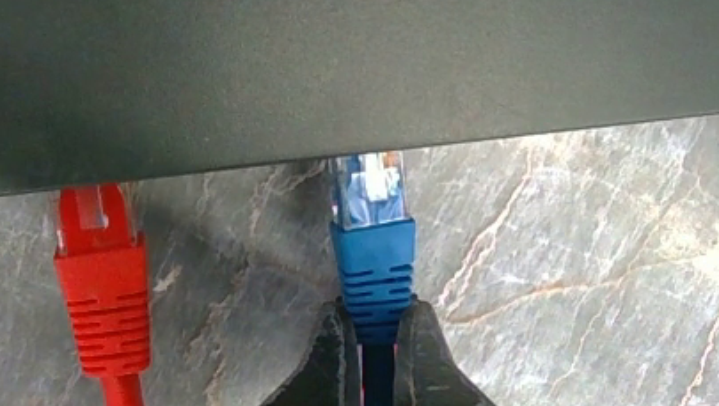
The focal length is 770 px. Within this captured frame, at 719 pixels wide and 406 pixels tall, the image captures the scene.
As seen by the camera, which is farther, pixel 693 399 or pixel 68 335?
pixel 693 399

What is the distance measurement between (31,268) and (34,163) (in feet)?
0.12

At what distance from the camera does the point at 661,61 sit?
4.78 inches

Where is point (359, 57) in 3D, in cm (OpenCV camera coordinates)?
(0.0, -2.1, 11.1)

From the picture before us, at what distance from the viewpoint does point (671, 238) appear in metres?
0.17

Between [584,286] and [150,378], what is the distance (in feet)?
0.30

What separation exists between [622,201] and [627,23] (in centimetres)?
5.5

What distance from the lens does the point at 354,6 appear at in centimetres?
11.0

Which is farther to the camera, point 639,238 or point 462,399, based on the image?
point 639,238

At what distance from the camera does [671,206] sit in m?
0.17

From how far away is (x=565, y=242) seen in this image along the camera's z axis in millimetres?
162

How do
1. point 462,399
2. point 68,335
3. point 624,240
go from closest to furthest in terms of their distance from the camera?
point 462,399 → point 68,335 → point 624,240

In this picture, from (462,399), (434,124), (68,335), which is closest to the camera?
(462,399)

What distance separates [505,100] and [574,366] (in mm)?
79

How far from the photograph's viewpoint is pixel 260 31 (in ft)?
0.35

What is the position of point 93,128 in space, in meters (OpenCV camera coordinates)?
(-0.036, -0.010, 0.106)

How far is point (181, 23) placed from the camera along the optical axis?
0.10 m

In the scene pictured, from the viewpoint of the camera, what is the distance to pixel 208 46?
10.7 centimetres

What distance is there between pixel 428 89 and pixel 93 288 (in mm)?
60

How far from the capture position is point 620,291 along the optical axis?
16.9 cm

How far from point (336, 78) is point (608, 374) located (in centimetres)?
10.5

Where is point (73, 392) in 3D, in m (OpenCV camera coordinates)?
(-0.052, 0.035, 0.142)

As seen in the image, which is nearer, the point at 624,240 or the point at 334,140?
the point at 334,140
